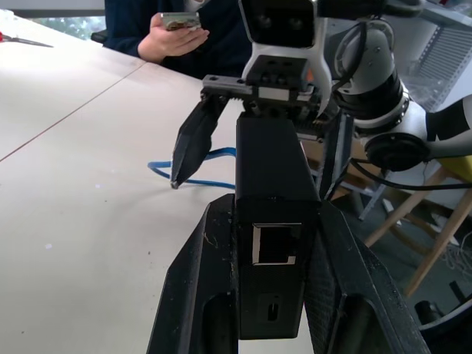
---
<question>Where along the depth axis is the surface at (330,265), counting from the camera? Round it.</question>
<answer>The surface at (330,265) sits 6 cm from the camera.</answer>
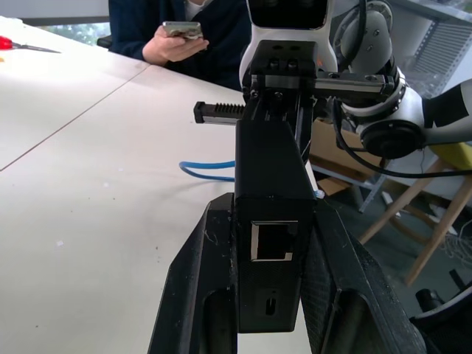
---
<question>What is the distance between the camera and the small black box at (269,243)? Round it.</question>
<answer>The distance from the camera to the small black box at (269,243) is 8 cm.</answer>
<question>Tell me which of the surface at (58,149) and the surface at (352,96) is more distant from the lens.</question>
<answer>Of the surface at (58,149) and the surface at (352,96), the more distant from the viewpoint is the surface at (58,149).</answer>
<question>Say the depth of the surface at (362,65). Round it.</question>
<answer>In camera coordinates, the surface at (362,65) has a depth of 26 cm.</answer>
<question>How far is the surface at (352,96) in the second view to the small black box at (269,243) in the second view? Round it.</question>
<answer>Between the surface at (352,96) in the second view and the small black box at (269,243) in the second view, the distance is 12 cm.</answer>
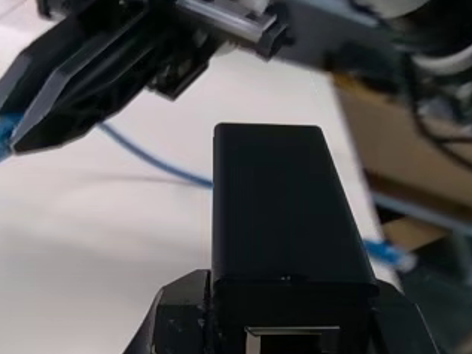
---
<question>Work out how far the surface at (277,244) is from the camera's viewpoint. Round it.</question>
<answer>The surface at (277,244) has a depth from the camera of 8 cm.</answer>
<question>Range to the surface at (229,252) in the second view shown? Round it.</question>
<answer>The scene depth at the surface at (229,252) in the second view shown is 7 cm.</answer>
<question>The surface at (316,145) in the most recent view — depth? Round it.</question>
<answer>The surface at (316,145) in the most recent view has a depth from the camera of 12 cm.</answer>
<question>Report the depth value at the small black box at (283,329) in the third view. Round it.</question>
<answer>The small black box at (283,329) in the third view lies at roughly 8 cm from the camera.</answer>
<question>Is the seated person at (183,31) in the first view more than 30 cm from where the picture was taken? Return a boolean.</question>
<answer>true</answer>
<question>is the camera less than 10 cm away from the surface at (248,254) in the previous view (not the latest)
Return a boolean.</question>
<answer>true</answer>
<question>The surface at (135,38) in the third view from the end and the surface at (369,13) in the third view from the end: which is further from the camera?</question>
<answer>When the surface at (135,38) in the third view from the end and the surface at (369,13) in the third view from the end are compared by camera distance, the farther is the surface at (135,38) in the third view from the end.</answer>
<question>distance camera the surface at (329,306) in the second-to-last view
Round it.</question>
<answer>The surface at (329,306) in the second-to-last view has a depth from the camera of 6 cm.</answer>
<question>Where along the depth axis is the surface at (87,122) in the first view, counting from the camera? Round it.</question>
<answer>The surface at (87,122) in the first view is at a depth of 40 cm.</answer>
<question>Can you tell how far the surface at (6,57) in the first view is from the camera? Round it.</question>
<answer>The estimated depth of the surface at (6,57) in the first view from the camera is 48 cm.</answer>
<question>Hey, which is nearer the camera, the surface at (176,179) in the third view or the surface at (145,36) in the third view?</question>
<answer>The nearer to the camera, of the surface at (176,179) in the third view and the surface at (145,36) in the third view, is the surface at (145,36) in the third view.</answer>
